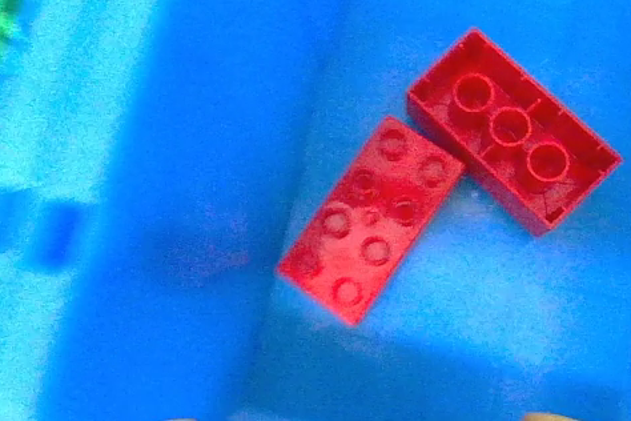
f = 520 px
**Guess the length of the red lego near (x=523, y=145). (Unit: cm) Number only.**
6.4

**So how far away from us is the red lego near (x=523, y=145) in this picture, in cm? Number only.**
17.2

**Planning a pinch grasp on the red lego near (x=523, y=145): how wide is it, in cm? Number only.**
3.4

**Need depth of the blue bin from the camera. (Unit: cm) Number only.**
10.5

